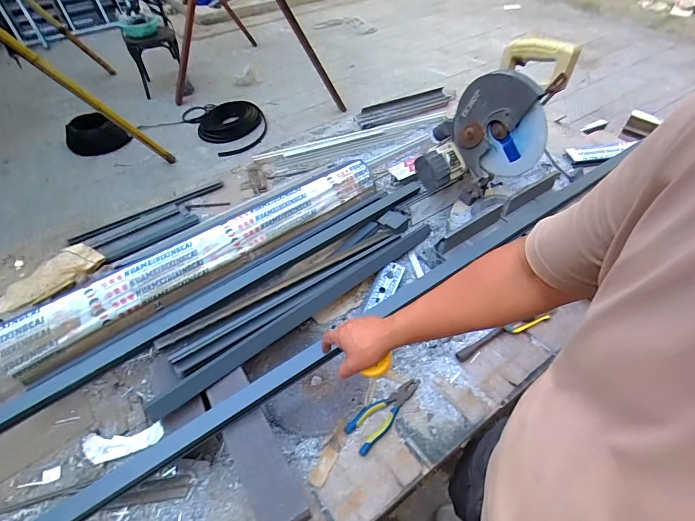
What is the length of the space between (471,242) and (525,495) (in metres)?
0.720

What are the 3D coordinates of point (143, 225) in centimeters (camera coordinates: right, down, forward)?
(-62.4, -10.8, 112.0)

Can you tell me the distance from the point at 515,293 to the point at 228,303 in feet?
2.118

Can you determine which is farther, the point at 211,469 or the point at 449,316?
the point at 211,469

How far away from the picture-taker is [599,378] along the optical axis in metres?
0.287

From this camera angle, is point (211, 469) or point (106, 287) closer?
point (211, 469)

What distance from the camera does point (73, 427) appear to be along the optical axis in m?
0.775

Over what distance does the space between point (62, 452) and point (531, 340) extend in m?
1.048

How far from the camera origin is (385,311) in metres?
0.825

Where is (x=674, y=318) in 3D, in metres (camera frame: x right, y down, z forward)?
(0.205, 0.037, 0.230)

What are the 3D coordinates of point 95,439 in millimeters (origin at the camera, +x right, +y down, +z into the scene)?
(-519, 369, 755)

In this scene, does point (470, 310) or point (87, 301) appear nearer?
point (470, 310)

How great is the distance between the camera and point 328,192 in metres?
1.113

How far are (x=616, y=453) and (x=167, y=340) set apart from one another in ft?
2.572

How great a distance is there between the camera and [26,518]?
2.219 ft

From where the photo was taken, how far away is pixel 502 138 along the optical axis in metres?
0.940

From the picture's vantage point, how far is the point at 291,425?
773 mm

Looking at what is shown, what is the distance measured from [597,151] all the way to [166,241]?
1505 millimetres

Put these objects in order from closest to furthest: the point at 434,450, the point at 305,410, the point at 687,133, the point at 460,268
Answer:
the point at 687,133 → the point at 434,450 → the point at 305,410 → the point at 460,268

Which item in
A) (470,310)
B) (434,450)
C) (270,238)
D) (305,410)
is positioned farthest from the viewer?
(270,238)

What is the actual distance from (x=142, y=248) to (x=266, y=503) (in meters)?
0.784

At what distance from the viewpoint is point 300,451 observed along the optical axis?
73.6 centimetres

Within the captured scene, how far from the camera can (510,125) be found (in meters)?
0.900
